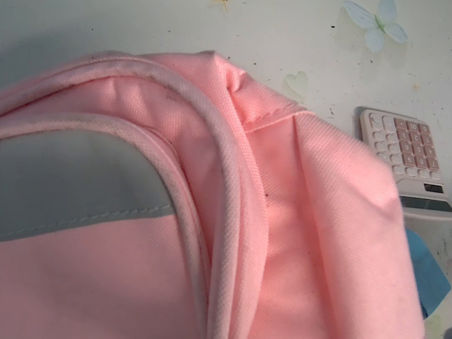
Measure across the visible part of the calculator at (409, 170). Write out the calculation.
Real size ≈ 14.8 cm
Edges: (387, 112), (428, 219)
Size in pixels = √((428 − 387)² + (219 − 112)²) = 115 px
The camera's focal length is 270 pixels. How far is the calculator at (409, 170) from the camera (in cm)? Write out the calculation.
Distance from the camera = focal length × real size ÷ size in pixels = 270 × 14.8 ÷ 115 = 34.7 cm
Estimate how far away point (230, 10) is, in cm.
35.1
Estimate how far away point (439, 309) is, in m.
0.38
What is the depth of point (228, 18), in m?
0.35
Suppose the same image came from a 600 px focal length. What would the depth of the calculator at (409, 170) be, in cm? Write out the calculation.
Distance from the camera = focal length × real size ÷ size in pixels = 600 × 14.8 ÷ 115 = 77.2 cm
